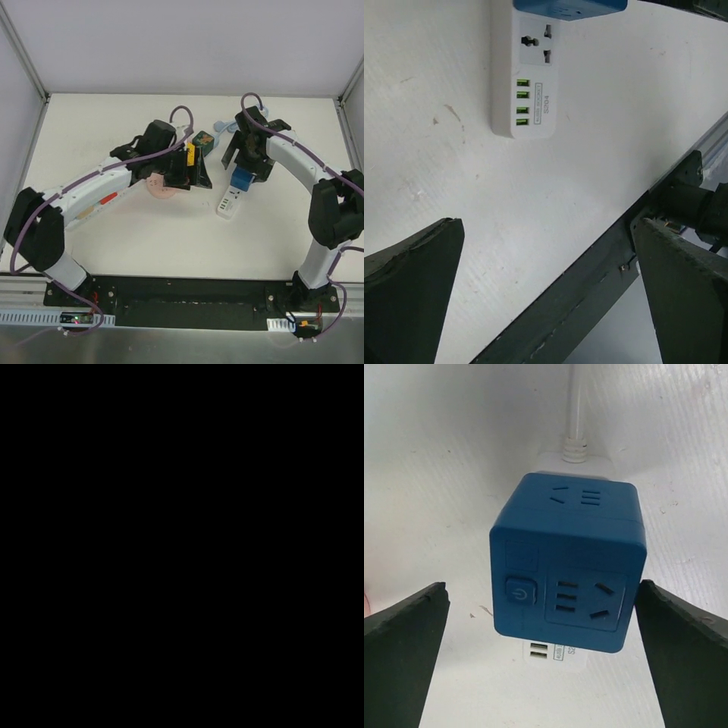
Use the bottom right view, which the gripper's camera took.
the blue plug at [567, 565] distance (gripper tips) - 3.0 cm.
